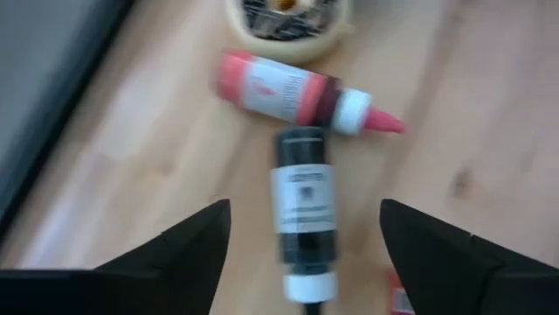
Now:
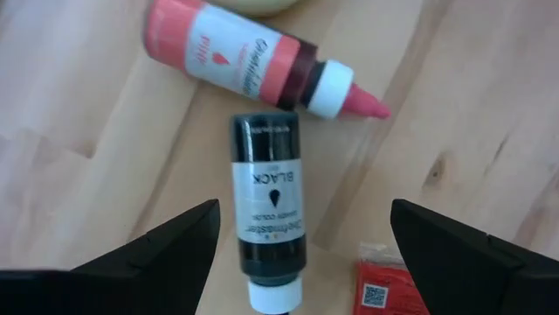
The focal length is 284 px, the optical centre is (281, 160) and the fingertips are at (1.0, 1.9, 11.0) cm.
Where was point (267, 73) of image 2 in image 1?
[301, 101]
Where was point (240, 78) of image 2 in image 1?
[281, 106]
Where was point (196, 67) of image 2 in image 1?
[249, 102]
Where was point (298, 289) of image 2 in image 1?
[333, 281]
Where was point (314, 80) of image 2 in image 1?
[338, 104]
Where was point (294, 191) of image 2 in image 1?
[325, 189]
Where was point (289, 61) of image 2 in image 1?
[318, 91]
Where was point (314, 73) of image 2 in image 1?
[338, 99]
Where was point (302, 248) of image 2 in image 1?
[333, 239]
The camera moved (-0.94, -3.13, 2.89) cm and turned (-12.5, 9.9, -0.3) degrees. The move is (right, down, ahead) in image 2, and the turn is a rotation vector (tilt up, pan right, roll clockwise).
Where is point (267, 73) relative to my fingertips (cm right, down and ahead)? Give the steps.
Match in image 1: (301, 101)
Lens distortion: small
With the camera's turn undone = (301, 101) rotated by (12.5, -9.9, 0.3) degrees = (252, 32)
Disparity in y = 32 - 73 = -41 px
Pixels from centre = 32 - 160 = -128 px
Depth = (focal length * move down - pixels from centre * move ahead) / disparity = (284 * (-3.13) - (-128) * 2.89) / (-41) = (-888.92 - (-369.92)) / (-41) = -519 / (-41) = 12.7 cm
Right of the camera = (x - centre x) * depth / focal length = (267 - 281) * 12.7 / 284 = -0.6 cm
Down from the camera = (y - centre y) * depth / focal length = (73 - 160) * 12.7 / 284 = -3.9 cm
Offset = (right, down, depth) - fingertips = (-0.6, -3.9, 12.7) - (1.0, 1.9, 11.0) = (-1.6, -5.8, 1.7) cm
Between the fingers? no
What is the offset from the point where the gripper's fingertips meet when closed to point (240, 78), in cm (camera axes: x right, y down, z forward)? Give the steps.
Match in image 1: (281, 106)
Lens distortion: small
With the camera's turn undone = (281, 106) rotated by (12.5, -9.9, 0.3) degrees = (230, 36)
Disparity in y = 36 - 78 = -42 px
Pixels from centre = 36 - 160 = -124 px
Depth = (focal length * move down - pixels from centre * move ahead) / disparity = (284 * (-3.13) - (-124) * 2.89) / (-42) = (-888.92 - (-358.36)) / (-42) = -530.56 / (-42) = 12.6 cm
Right of the camera = (x - centre x) * depth / focal length = (240 - 281) * 12.6 / 284 = -1.8 cm
Down from the camera = (y - centre y) * depth / focal length = (78 - 160) * 12.6 / 284 = -3.6 cm
Offset = (right, down, depth) - fingertips = (-1.8, -3.6, 12.6) - (1.0, 1.9, 11.0) = (-2.8, -5.5, 1.6) cm
Between the fingers? no
